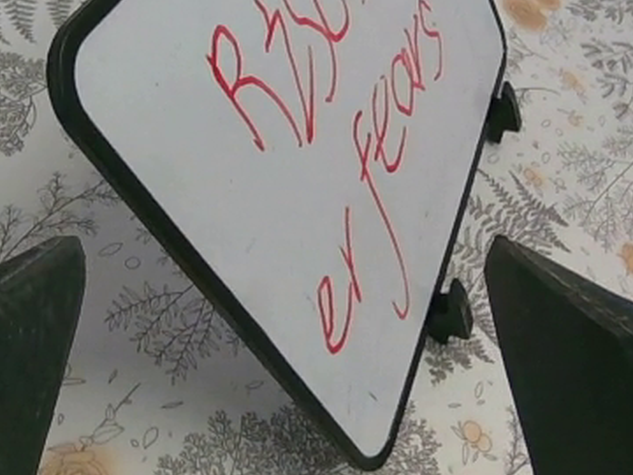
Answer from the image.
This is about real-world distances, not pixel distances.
Measured point to point, the spot at pixel x=382, y=32 and the spot at pixel x=241, y=74 are 0.105 meters apart.
The distance between the lens and the spot at pixel x=382, y=32 is 0.302 meters.
When the spot at pixel x=241, y=74 and the spot at pixel x=72, y=306 are compared by distance to the camera, the closer is the spot at pixel x=72, y=306.
The range from the camera to the spot at pixel x=398, y=131 is 0.309 meters.
The camera sees the spot at pixel x=76, y=139 at a depth of 0.170 meters.
The distance from the camera to the spot at pixel x=357, y=342 is 0.274 meters.
The real-world distance between the spot at pixel x=398, y=131 and the spot at pixel x=72, y=306 is approximately 0.197 meters.
In the real scene, the spot at pixel x=76, y=139 and the spot at pixel x=357, y=342 are separated by 0.144 meters, point to point.
